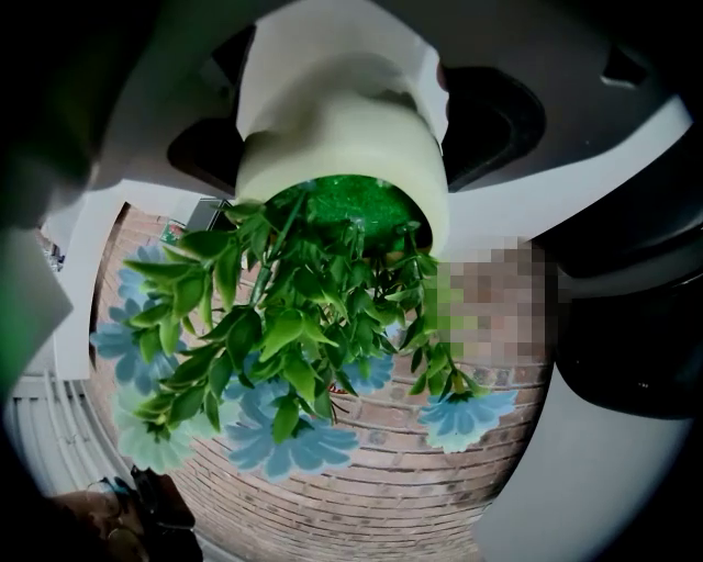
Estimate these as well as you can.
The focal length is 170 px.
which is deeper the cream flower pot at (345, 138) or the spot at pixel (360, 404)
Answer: spot at pixel (360, 404)
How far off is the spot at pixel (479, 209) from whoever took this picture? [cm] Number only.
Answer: 15.9
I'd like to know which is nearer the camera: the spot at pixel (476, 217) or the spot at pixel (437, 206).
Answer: spot at pixel (437, 206)
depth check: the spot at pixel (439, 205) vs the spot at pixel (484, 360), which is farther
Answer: spot at pixel (484, 360)
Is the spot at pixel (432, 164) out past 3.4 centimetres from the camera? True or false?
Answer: true
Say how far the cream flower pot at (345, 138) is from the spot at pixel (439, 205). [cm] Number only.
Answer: 4.9
